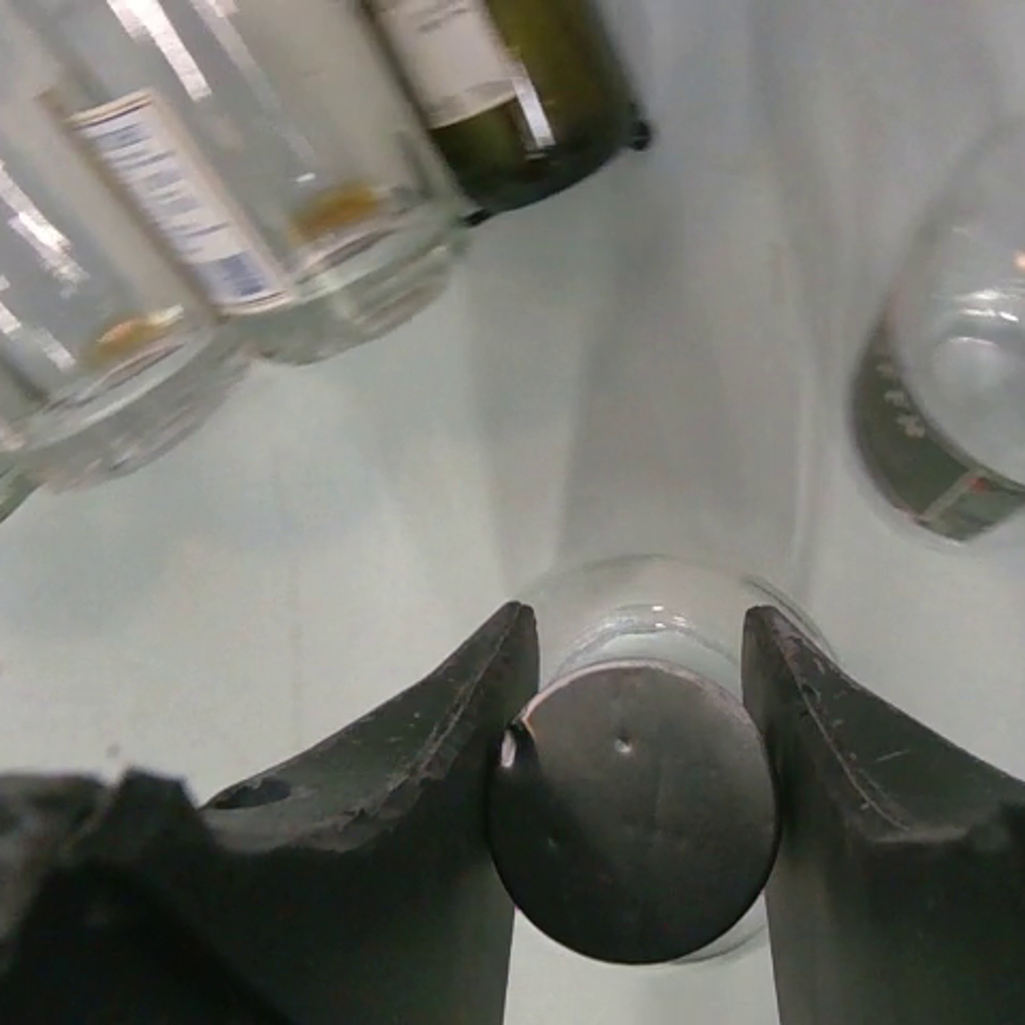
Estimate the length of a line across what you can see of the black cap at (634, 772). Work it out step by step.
Physical size ≈ 3.2 cm
Edges: (634, 663), (634, 964)
Size in the image = 964 − 663 = 301 px
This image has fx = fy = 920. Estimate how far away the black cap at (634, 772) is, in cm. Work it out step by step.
Distance from the camera = focal length × physical size ÷ size in the image = 920 × 3.2 ÷ 301 = 9.8 cm
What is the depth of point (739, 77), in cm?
37.5
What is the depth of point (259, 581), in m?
0.349
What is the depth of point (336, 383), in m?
0.362
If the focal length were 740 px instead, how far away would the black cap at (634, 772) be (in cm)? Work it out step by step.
Distance from the camera = focal length × physical size ÷ size in the image = 740 × 3.2 ÷ 301 = 7.9 cm
